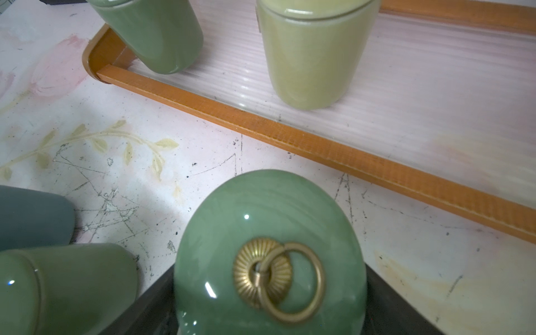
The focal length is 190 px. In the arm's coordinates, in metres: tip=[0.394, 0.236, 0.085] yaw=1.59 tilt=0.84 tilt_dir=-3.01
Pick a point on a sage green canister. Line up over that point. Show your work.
Sage green canister: pixel (315, 33)
Spot straight below the gripper: (266, 270)
Offset right in the picture ≈ 0.031 m
Offset up in the picture ≈ 0.113 m
Picture right, in the arm's axes = (cos(yaw), sin(yaw)) = (cos(1.59), sin(1.59)) = (-0.019, 1.000)
Picture up, in the arm's axes = (-sin(yaw), cos(yaw)) = (-1.000, -0.019)
Move = offset right × picture right + offset up × picture up = 0.031 × (-0.019, 1.000) + 0.113 × (-1.000, -0.019) = (-0.114, 0.029) m
Target = tip + move = (0.394, 0.236) + (-0.114, 0.029) = (0.280, 0.265) m
Length of the move = √((-0.114)² + 0.029²) = 0.118 m
Lined up to begin with (within 0.02 m)? 0.118 ≥ 0.02, so no
